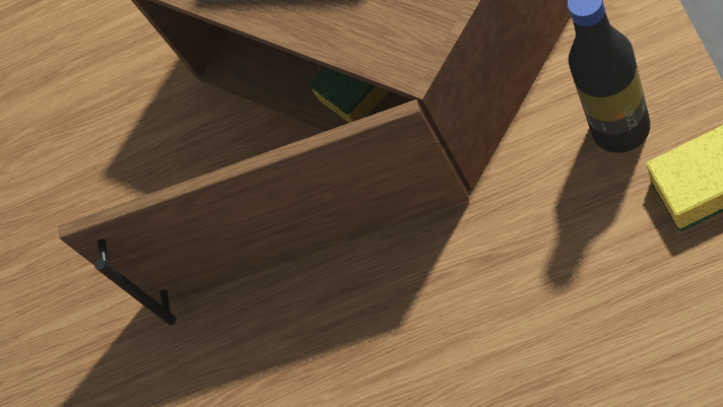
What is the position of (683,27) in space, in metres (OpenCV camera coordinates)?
(0.334, -0.182, 1.318)

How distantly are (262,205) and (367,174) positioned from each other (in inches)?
4.16

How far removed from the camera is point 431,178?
125.1 cm

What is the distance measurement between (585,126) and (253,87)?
381 mm

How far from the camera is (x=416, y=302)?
1.28 m

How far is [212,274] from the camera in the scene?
133.4cm

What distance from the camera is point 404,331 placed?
1.27 metres

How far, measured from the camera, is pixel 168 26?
1.39 meters

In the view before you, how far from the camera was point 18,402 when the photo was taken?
1.38m

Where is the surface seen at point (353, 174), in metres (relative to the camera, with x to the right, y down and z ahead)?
(-0.007, -0.028, 1.215)

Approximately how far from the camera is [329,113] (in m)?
1.40

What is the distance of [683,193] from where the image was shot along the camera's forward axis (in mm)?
1198

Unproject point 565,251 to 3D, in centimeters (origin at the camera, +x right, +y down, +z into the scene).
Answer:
(20.0, 4.7, 125.5)

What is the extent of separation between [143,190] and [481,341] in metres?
0.44

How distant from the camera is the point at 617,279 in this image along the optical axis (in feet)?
4.02
